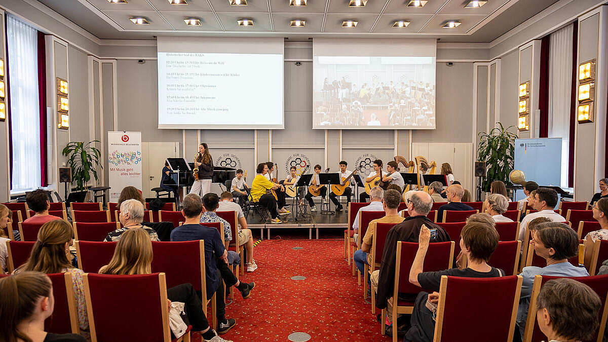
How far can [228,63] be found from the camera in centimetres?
1069

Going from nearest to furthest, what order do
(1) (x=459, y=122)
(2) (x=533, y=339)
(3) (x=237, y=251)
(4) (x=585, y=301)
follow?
(4) (x=585, y=301) → (2) (x=533, y=339) → (3) (x=237, y=251) → (1) (x=459, y=122)

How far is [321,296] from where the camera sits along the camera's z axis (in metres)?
4.16

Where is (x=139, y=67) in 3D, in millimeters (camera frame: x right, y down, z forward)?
(-4495, -2831, 10922)

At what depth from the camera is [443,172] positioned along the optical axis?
8.25 metres

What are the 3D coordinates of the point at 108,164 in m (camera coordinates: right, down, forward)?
(-5.22, -0.16, 10.71)

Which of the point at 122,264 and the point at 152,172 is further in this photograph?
the point at 152,172

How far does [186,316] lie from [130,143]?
838 centimetres

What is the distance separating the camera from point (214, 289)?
10.0 ft

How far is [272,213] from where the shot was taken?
25.4ft

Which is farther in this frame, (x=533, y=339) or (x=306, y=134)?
(x=306, y=134)

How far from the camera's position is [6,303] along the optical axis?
1.34 meters

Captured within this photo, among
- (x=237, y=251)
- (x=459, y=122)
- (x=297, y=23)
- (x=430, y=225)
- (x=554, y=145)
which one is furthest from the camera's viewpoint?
(x=459, y=122)

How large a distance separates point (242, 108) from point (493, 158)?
646 centimetres

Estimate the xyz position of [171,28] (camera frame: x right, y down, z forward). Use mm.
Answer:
(-3280, -3538, 9922)

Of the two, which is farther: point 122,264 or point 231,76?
point 231,76

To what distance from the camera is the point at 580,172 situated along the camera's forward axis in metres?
7.60

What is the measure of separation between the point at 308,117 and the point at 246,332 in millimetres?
8362

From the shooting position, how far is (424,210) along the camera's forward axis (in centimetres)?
319

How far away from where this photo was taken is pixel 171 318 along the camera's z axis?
7.42ft

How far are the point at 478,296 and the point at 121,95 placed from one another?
1103cm

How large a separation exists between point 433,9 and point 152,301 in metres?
8.72

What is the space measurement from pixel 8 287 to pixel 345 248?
498 centimetres
